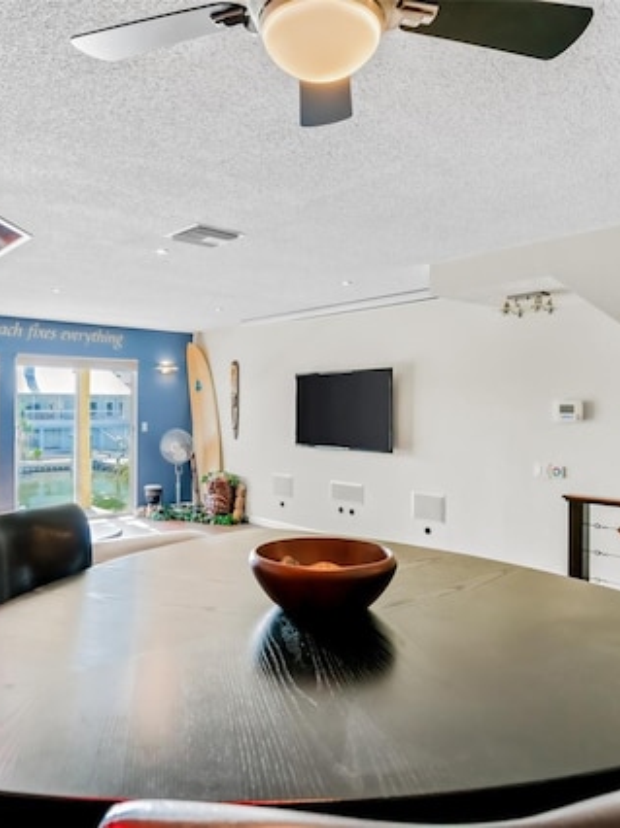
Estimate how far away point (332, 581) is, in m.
1.121
